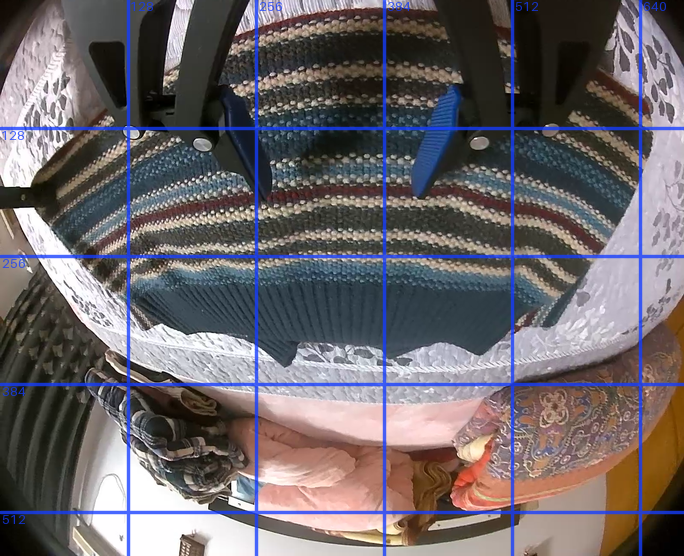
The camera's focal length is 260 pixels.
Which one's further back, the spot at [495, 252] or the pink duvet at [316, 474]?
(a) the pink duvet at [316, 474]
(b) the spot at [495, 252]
a
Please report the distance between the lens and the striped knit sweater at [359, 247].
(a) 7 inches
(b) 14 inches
a
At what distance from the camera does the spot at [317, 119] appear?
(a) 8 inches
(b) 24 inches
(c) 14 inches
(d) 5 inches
d
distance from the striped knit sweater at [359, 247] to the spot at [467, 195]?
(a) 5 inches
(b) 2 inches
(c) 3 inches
c
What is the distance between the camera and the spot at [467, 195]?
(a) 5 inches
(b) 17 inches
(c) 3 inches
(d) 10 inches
a
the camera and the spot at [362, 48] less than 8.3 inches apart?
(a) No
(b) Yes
b
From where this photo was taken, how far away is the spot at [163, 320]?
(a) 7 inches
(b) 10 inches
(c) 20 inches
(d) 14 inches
b
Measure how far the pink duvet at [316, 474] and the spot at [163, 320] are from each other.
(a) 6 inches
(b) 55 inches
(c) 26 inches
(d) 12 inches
c
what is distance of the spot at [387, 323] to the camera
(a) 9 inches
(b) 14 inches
a
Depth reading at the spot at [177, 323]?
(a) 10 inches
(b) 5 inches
a
